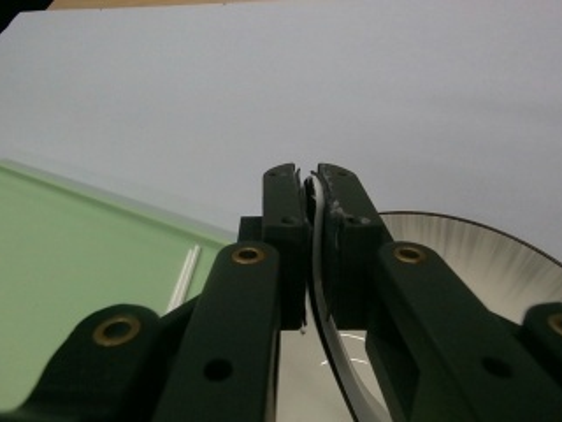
Query: How far is pixel (x=534, y=171) beyond the plate at (x=494, y=264) as seen from the camera? Reply in plain English.
Result: In this image, pixel (x=534, y=171) is behind the plate at (x=494, y=264) by roughly 3.2 centimetres.
Query: Of pixel (x=234, y=312) and pixel (x=41, y=310), which one is farther from the camera? Reply in plain English.
Result: Measured from the camera, the farther of pixel (x=41, y=310) and pixel (x=234, y=312) is pixel (x=41, y=310).
Query: In this picture, how far from the camera is pixel (x=411, y=106)? Reply in plain English.
Result: Along the camera's viewing axis, pixel (x=411, y=106) is 24.1 centimetres out.
